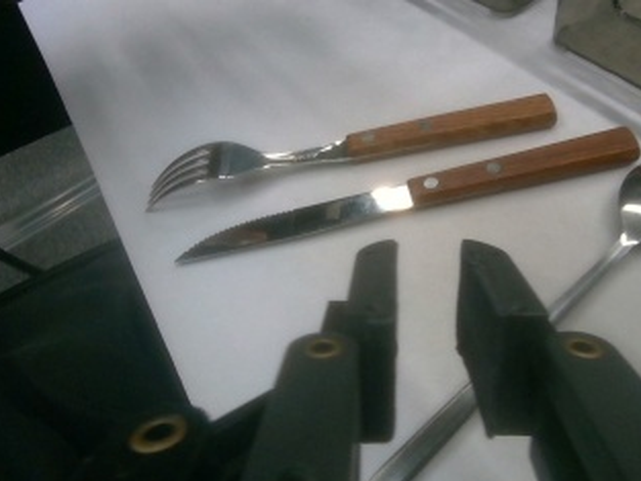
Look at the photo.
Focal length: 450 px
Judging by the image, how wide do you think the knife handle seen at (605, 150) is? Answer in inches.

about 0.6 inches

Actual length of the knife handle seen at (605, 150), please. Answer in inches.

about 3.8 inches

